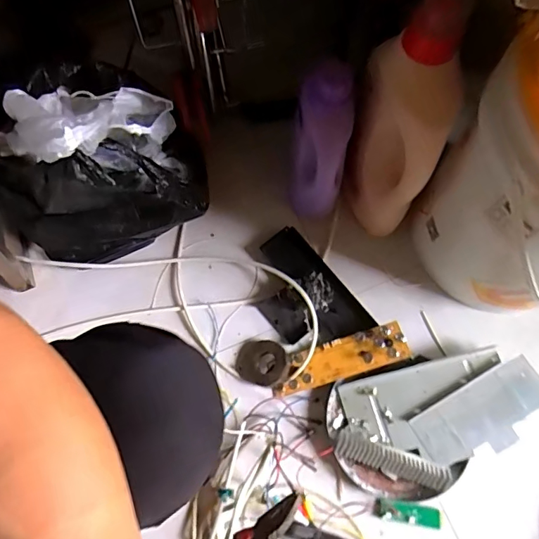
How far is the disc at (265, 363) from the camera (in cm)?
70.0
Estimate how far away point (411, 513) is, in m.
0.627
